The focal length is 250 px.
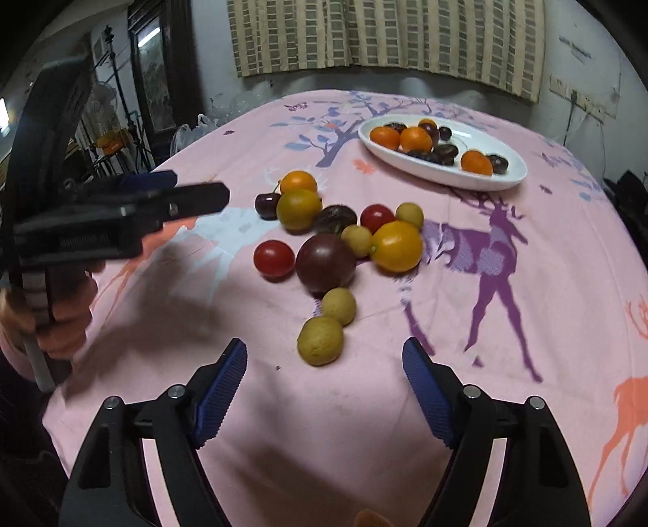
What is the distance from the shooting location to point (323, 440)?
113 mm

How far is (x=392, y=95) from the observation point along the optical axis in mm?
550

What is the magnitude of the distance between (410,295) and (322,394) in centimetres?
9.1

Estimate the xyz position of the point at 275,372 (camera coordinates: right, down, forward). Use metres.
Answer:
(-0.030, 0.058, 0.141)

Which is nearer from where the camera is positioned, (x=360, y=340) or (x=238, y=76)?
(x=360, y=340)

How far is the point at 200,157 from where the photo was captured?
37.0 centimetres

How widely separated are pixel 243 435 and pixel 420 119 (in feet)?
1.65

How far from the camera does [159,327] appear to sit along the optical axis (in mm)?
165

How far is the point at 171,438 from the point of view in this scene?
1.88 inches

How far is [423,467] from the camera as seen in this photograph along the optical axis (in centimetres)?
9.6

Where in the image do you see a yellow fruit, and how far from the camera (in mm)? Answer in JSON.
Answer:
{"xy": [397, 247], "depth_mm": 165}

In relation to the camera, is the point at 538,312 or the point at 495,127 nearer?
the point at 538,312

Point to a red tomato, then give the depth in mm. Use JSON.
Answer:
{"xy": [273, 258], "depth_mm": 176}

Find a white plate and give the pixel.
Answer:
[515,173]

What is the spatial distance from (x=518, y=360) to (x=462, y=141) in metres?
0.37

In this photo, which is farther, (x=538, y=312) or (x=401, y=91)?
(x=401, y=91)

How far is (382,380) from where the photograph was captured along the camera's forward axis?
0.437ft

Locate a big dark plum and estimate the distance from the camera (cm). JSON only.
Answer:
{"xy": [325, 262], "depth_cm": 15.5}

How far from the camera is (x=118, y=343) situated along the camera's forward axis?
15.5 centimetres

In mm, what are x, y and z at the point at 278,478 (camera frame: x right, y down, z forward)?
(-25, 107, 99)

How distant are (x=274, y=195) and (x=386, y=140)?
0.17 m
